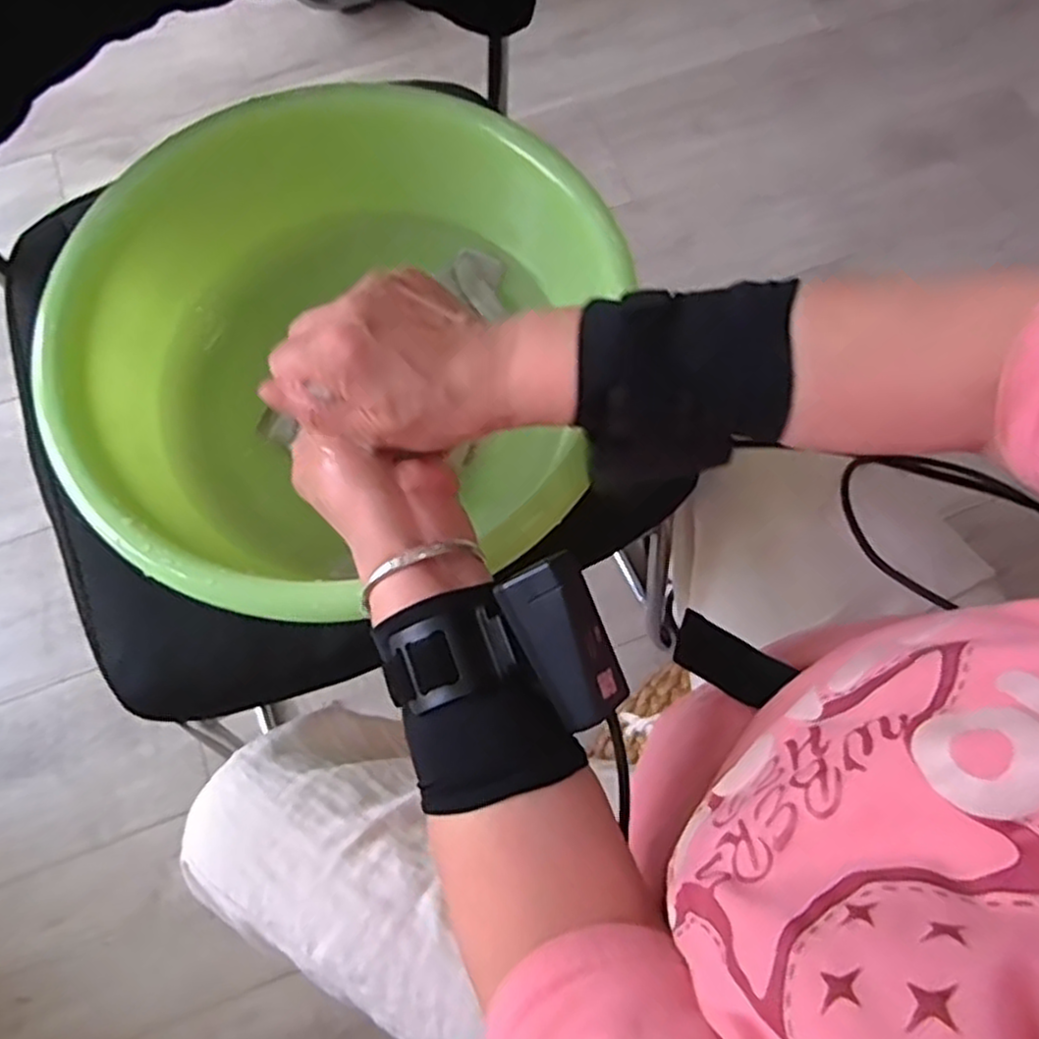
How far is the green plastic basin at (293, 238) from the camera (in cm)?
47.0
